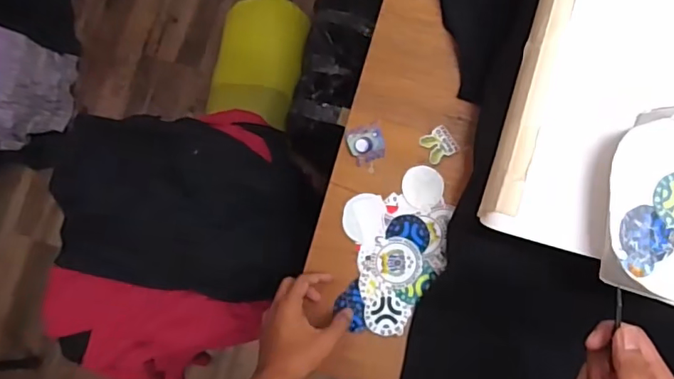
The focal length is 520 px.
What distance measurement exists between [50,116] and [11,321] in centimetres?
60.9

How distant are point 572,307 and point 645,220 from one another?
160mm

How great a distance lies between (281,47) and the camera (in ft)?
4.745

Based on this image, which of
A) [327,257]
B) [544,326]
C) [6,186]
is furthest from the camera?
[6,186]

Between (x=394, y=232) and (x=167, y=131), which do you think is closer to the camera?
(x=394, y=232)

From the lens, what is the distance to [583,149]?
510mm

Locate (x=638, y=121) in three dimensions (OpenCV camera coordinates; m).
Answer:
(0.303, -0.069, 0.506)

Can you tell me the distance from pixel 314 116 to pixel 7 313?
1.085 metres

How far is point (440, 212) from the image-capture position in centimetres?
68.3

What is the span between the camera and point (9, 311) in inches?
62.86

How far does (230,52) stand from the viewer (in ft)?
4.634

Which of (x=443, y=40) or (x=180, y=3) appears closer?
(x=443, y=40)

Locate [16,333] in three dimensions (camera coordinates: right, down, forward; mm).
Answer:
(-930, 420, 1604)

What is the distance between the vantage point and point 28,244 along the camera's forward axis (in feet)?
5.307

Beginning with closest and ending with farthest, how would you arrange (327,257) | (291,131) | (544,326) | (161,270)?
(544,326)
(327,257)
(161,270)
(291,131)

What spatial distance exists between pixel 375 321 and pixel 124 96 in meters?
1.267

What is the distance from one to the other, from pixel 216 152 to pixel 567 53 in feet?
2.061

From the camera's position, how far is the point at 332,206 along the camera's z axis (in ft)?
2.325

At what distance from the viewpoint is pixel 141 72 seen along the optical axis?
1.647 metres

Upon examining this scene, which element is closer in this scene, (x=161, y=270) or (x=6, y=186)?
(x=161, y=270)

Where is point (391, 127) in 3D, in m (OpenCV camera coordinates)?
(0.075, -0.084, 0.706)

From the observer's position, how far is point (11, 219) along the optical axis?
5.292ft

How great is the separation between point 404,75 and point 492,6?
145 millimetres
